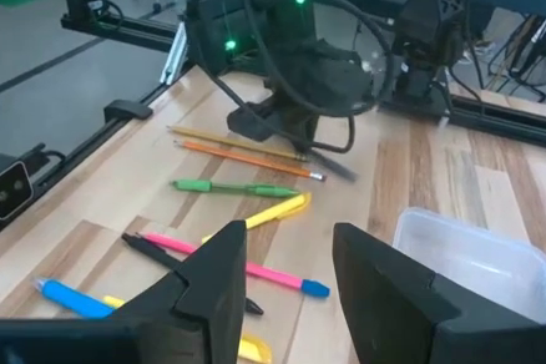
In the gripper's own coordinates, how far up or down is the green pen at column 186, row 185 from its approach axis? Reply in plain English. The TCP, moving up or down in the gripper's frame to center on the green pen at column 186, row 185, needs to go 0.115 meters down.
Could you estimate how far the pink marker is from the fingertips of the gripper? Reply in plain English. Approximately 0.254 meters.
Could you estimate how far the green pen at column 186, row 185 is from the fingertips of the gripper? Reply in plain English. Approximately 0.335 meters.
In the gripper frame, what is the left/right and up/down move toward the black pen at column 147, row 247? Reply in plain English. It's 0.105 meters left and 0.139 meters down in the gripper's frame.
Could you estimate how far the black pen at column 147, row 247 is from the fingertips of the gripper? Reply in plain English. Approximately 0.279 meters.
